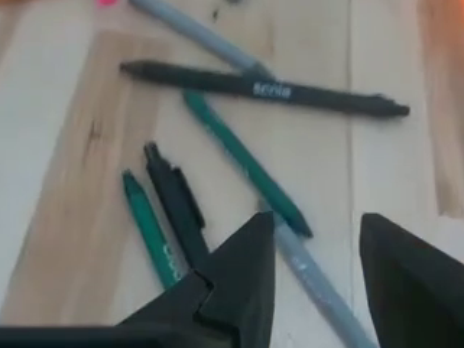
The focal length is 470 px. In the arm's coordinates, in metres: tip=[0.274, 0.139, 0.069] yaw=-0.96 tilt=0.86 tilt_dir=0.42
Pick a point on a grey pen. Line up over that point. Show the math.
Grey pen: at (315, 289)
Spot straight below the gripper: (250, 299)
Gap right in the picture ≈ 0.028 m
Gap up in the picture ≈ 0.005 m
Picture right, in the arm's axes = (cos(yaw), sin(yaw)) = (cos(-0.96), sin(-0.96)) = (0.574, -0.819)
Picture up, in the arm's axes = (-sin(yaw), cos(yaw)) = (0.819, 0.574)
Move = gap right · picture right + gap up · picture up = 0.028 · (0.574, -0.819) + 0.005 · (0.819, 0.574) = (0.020, -0.020) m
New position = tip + move = (0.274, 0.139) + (0.020, -0.020) = (0.294, 0.119) m
Distance to move = √(0.020² + (-0.020)²) = 0.028 m
Lined up to begin with (within 0.02 m)? 0.028 ≥ 0.02, so no
